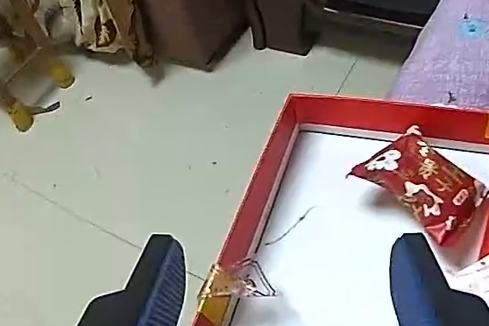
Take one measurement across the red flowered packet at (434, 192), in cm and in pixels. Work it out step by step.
Real size ≈ 5.5 cm
Edges: (381, 149), (470, 221)
Size in pixels = √((470 − 381)² + (221 − 149)²) = 114 px
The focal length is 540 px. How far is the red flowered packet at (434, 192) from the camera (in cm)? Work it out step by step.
Distance from the camera = focal length × real size / size in pixels = 540 × 5.5 / 114 = 26.1 cm
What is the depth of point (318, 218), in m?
0.275
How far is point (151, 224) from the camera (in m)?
1.270
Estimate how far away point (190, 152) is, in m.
1.396
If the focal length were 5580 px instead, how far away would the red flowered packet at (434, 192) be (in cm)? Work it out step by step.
Distance from the camera = focal length × real size / size in pixels = 5580 × 5.5 / 114 = 269.2 cm
